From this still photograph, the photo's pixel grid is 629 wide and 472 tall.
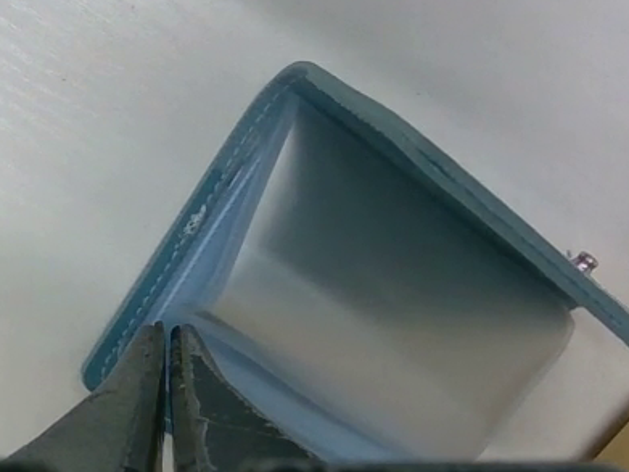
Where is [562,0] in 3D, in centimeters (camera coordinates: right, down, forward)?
(5.9, -5.8, 18.8)

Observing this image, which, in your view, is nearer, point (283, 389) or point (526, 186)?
point (283, 389)

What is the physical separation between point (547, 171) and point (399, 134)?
47 mm

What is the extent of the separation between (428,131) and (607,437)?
110mm

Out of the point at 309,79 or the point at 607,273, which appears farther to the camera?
the point at 607,273

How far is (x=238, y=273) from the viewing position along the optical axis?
0.163 meters

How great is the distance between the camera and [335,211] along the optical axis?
6.67 inches

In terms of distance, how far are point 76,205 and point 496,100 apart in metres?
0.107

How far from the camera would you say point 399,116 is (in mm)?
175

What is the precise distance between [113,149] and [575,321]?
136 mm

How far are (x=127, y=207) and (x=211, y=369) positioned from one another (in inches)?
2.10

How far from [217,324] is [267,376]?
19 millimetres

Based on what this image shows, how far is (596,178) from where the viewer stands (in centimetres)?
20.3

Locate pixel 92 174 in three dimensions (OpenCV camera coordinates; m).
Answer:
(-0.049, -0.014, 0.147)

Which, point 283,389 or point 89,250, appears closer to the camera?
point 89,250

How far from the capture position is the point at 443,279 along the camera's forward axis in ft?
0.606

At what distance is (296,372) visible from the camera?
174 millimetres

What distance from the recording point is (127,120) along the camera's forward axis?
14.8cm

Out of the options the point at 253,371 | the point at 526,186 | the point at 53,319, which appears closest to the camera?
the point at 53,319

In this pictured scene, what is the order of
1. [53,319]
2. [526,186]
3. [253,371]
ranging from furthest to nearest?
[526,186] > [253,371] > [53,319]

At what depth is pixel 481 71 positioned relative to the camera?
7.18 inches

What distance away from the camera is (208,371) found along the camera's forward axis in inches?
4.41

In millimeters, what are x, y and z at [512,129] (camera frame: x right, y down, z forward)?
(48, -26, 189)
